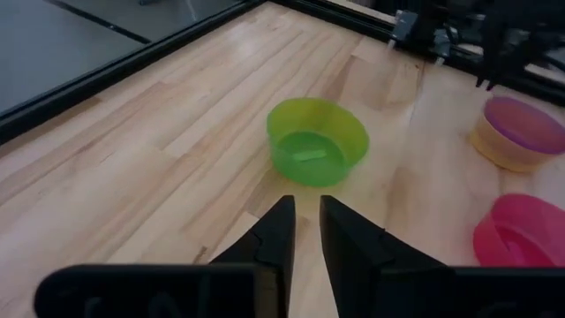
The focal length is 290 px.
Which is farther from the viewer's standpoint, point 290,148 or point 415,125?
point 415,125

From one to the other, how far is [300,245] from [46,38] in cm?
283.0

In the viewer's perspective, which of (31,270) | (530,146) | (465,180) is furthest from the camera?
(530,146)

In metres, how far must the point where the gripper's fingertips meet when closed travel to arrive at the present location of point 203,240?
0.179

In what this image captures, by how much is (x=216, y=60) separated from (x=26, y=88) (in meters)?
2.004

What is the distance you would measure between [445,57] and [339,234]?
67.0 centimetres

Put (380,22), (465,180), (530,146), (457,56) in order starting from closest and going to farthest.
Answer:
1. (465,180)
2. (530,146)
3. (457,56)
4. (380,22)

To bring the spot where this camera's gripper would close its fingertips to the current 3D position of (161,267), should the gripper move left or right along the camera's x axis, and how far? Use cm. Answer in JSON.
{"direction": "left", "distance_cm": 2.6}

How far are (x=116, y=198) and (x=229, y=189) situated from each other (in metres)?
0.107

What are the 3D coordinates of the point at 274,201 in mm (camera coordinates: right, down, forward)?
(-10, 41, 302)

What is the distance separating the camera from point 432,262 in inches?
2.36

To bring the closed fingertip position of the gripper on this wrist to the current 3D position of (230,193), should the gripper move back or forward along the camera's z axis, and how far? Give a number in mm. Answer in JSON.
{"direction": "forward", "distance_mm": 189}

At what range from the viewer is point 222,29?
0.544 meters

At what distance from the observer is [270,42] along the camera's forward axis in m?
0.541

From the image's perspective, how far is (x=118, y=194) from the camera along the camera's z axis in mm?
273

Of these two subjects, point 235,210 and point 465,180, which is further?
point 465,180

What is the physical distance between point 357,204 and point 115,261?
239 mm

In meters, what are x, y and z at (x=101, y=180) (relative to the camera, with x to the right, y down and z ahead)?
(-0.180, 0.018, 0.280)

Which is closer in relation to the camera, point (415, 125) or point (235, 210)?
point (235, 210)

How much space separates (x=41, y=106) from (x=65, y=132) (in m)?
0.047

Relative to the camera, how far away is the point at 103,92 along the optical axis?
14.39 inches

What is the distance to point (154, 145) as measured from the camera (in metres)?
0.322

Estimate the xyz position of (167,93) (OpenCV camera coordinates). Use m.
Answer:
(-0.159, -0.094, 0.387)

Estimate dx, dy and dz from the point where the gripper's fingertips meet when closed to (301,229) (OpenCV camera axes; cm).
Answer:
(0.7, 4.7, 17.6)

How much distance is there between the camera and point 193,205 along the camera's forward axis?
0.921 feet

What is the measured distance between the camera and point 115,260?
23.4 cm

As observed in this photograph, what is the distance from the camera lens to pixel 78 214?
253mm
